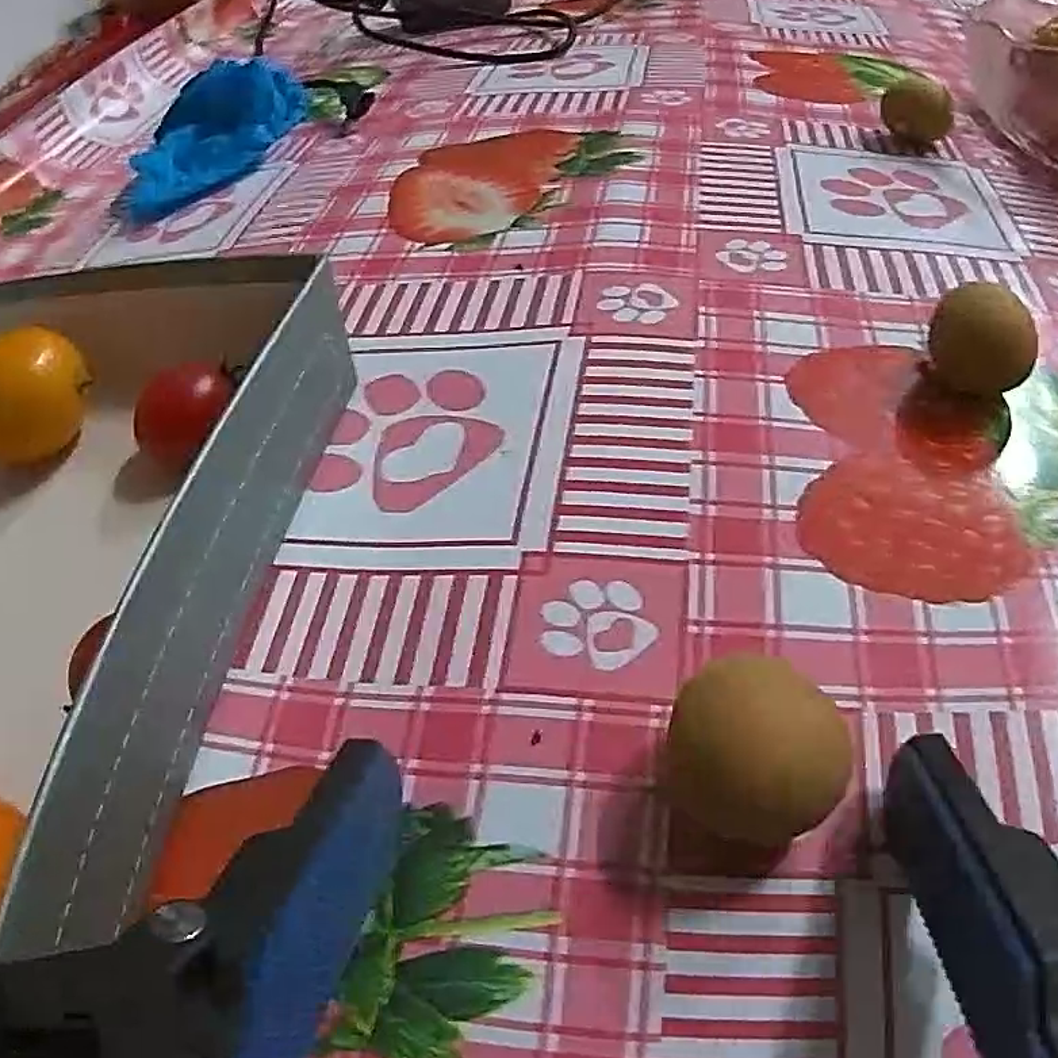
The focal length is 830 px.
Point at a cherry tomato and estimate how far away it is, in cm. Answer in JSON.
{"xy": [183, 413], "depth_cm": 15.6}
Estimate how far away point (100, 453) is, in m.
0.170
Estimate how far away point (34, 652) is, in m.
0.134
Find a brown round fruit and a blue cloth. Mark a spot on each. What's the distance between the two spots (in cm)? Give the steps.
Brown round fruit: pixel (758, 748), depth ≈ 10.1 cm
Blue cloth: pixel (217, 119), depth ≈ 28.7 cm
Difference across the image ≈ 28.2 cm
Depth difference = 28.7 − 10.1 = 18.6 cm
Straight-line distance = √(difference across the image² + depth difference²) = √(28.2² + 18.6²) = 33.8 cm
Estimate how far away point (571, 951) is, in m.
0.106
